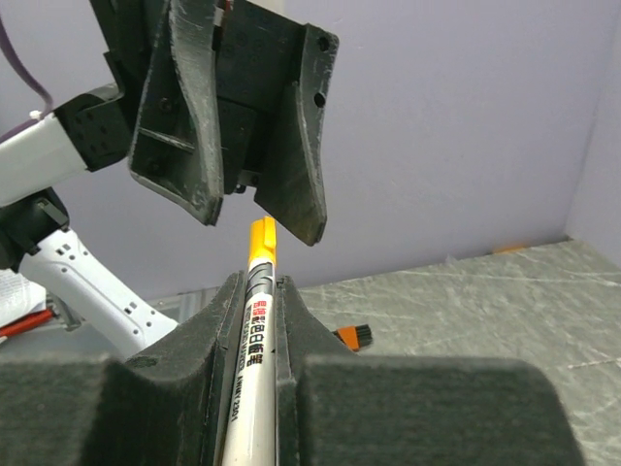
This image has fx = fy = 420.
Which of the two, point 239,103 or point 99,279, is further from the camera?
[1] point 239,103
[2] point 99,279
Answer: 2
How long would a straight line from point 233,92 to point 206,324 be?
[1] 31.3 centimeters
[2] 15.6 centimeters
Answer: 2
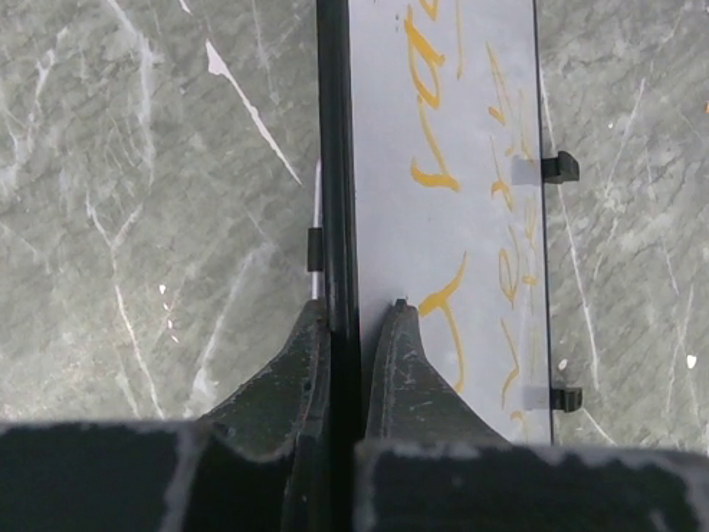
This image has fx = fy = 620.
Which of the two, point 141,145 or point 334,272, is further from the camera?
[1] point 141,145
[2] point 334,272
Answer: 1
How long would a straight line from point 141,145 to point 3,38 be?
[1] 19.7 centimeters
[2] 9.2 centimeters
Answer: 2
